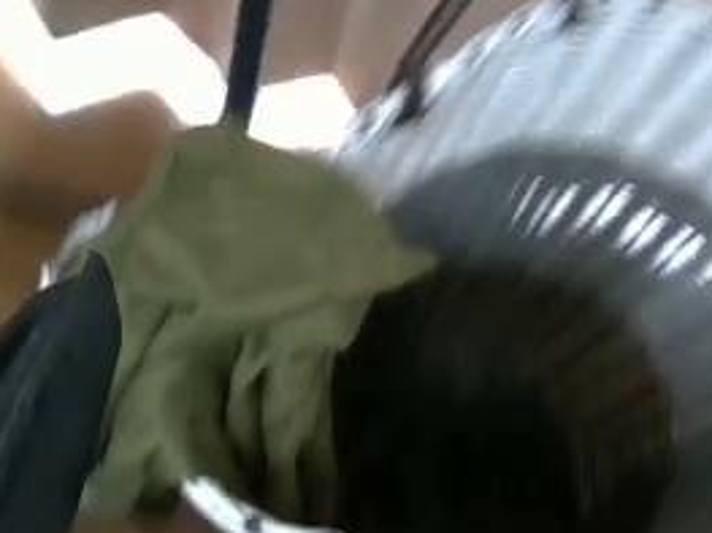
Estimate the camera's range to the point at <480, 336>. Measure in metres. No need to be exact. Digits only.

0.80

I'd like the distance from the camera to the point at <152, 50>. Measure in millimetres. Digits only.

963

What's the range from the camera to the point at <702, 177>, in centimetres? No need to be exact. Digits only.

69

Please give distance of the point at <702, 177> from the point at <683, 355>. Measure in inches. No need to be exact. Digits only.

6

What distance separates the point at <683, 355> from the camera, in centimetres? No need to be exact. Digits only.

74

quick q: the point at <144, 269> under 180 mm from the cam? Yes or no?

No.

